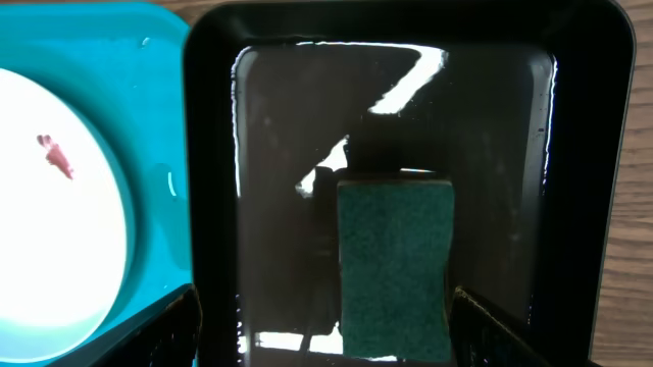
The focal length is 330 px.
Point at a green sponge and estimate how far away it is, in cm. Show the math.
Position in the image: (395, 213)
Edges: (342, 271), (444, 271)
Size in the image = 444 - 342 = 102 px
Actual size: about 4.9 cm
Depth = focal length * actual size / size in the image = 330 * 4.9 / 102 = 15.9 cm
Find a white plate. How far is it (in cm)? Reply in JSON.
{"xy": [62, 213], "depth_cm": 21.6}
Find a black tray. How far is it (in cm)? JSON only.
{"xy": [582, 30], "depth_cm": 14.0}
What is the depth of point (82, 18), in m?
0.190
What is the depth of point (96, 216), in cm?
21.2
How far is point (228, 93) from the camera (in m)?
0.186
